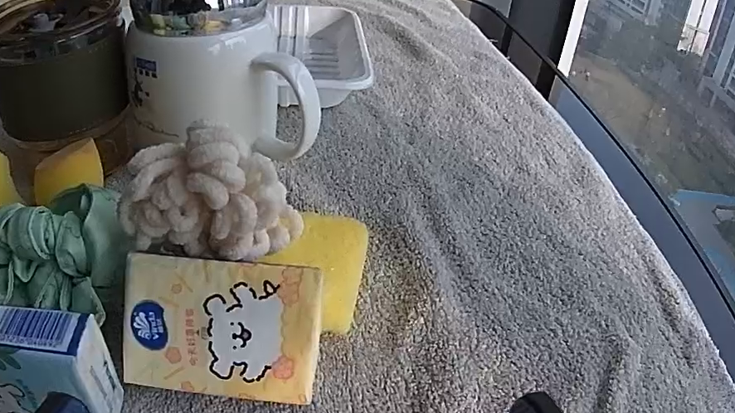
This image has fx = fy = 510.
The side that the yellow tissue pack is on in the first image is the left.
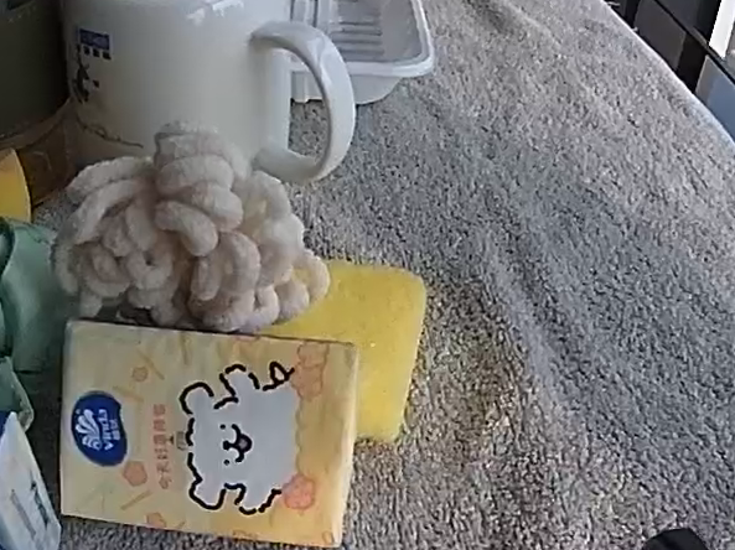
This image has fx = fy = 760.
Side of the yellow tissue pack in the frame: left.
